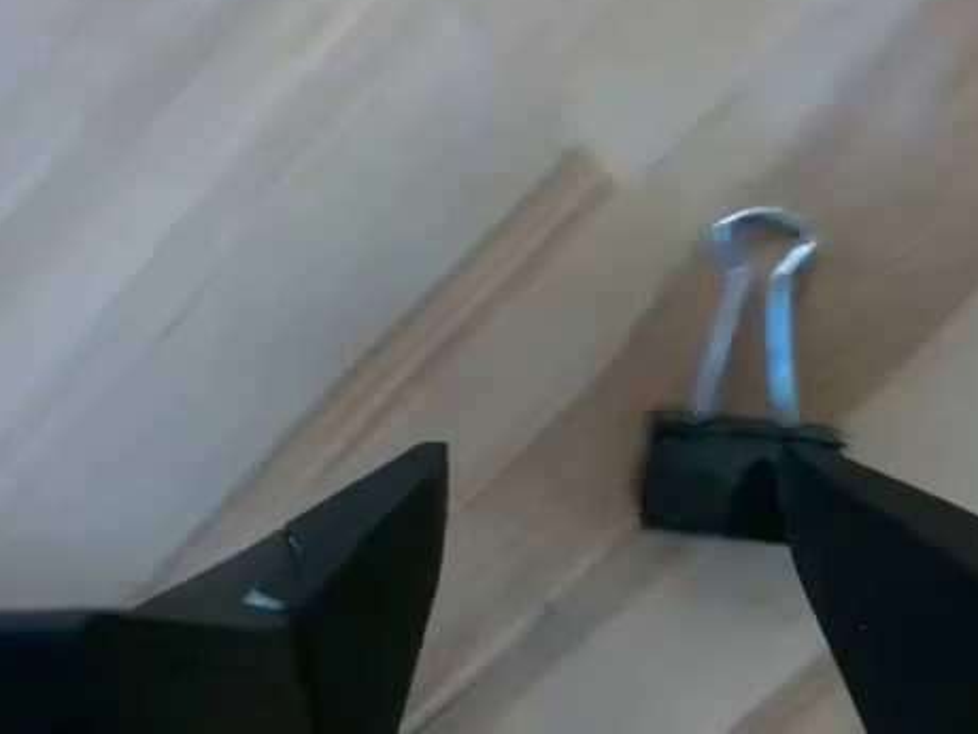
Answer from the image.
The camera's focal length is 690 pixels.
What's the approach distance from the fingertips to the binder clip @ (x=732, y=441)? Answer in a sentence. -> That'd be 16 mm.
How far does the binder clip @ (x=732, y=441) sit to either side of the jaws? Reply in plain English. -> 20 mm to the right to line up with the binder clip @ (x=732, y=441).
